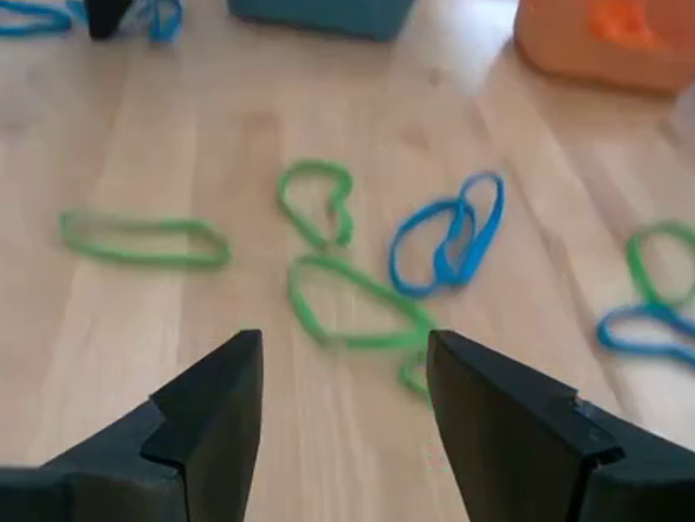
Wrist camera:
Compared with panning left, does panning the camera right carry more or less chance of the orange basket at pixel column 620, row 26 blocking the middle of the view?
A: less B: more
B
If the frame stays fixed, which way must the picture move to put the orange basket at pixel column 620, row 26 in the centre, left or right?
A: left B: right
A
